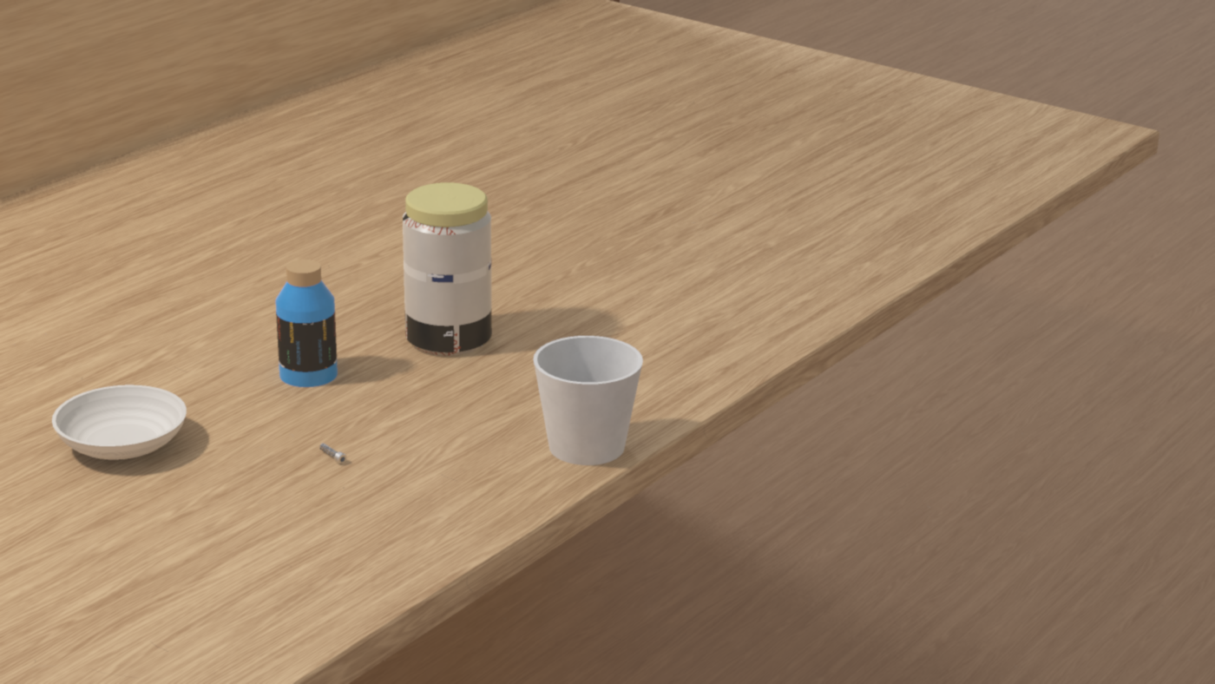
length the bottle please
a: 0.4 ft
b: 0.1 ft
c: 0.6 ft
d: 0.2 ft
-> a: 0.4 ft
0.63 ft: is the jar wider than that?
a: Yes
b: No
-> b: No
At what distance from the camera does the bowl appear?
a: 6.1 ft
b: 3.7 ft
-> a: 6.1 ft
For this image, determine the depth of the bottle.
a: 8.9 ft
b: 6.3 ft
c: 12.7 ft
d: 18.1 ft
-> b: 6.3 ft
